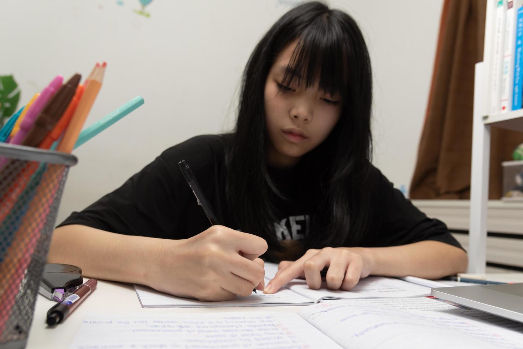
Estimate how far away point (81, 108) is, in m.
0.26
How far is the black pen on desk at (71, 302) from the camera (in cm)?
35.8
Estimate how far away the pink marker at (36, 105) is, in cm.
25.5
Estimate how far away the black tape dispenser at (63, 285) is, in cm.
44.3
